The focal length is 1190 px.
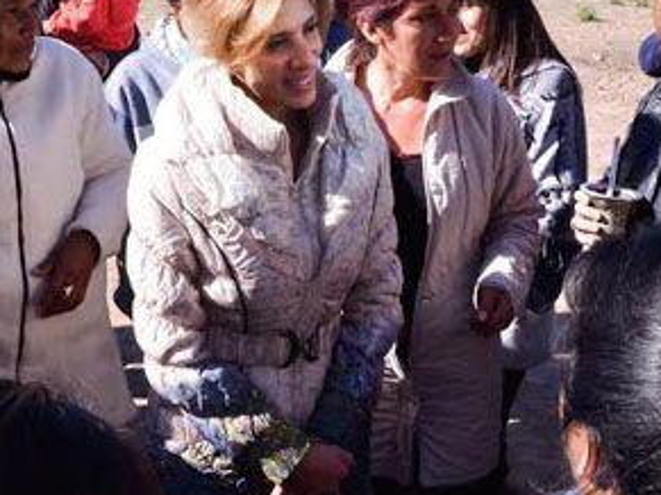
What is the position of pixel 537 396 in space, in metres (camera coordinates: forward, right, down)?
(5.15, 0.89, 0.64)

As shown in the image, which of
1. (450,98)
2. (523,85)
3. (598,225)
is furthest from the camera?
(523,85)

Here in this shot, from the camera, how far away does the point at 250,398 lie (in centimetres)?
262

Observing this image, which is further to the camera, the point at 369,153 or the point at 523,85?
the point at 523,85

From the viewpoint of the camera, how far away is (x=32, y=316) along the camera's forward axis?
3281 mm

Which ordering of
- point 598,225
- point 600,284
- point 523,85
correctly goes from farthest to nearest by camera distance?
point 523,85
point 598,225
point 600,284

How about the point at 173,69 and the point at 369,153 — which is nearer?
the point at 369,153

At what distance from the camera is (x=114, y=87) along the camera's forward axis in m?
4.10

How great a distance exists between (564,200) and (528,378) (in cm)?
172

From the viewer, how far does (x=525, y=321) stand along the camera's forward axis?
11.6 ft

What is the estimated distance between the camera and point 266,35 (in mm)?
2638

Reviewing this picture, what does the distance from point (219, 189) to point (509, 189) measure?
106 centimetres

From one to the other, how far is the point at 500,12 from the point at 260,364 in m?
1.86

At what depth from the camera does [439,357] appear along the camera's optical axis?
3.27m

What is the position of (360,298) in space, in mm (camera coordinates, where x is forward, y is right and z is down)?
(2876, 71, 123)

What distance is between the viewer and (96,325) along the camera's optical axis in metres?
3.50

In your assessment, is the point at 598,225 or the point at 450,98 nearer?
the point at 598,225

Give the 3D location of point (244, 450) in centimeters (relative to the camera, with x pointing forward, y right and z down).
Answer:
(260, -19, 44)

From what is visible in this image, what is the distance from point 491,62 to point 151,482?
2.98 m

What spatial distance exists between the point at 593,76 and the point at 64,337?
8783 millimetres

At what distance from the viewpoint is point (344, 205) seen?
8.88 feet

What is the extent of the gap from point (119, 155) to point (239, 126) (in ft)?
3.24

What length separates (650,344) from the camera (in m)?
1.45
